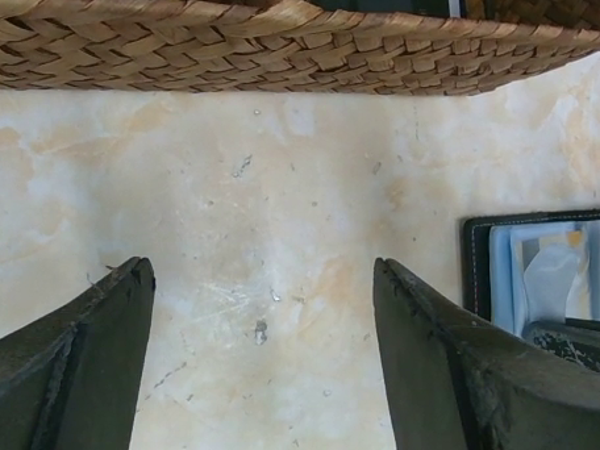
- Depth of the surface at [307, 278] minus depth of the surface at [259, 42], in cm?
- 8.1 cm
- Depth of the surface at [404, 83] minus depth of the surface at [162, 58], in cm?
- 6.4 cm
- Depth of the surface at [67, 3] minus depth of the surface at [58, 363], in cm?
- 3.2 cm
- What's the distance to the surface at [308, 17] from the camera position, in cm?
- 13.8 cm
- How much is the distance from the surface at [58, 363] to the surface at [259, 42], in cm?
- 9.9 cm
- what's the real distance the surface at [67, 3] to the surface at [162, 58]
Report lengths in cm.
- 4.0 cm
